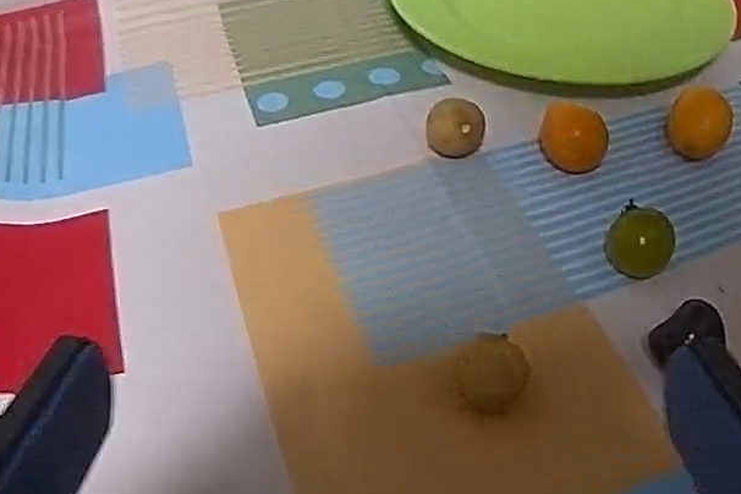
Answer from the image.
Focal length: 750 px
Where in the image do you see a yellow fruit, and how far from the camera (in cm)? (492,374), 23.8 cm
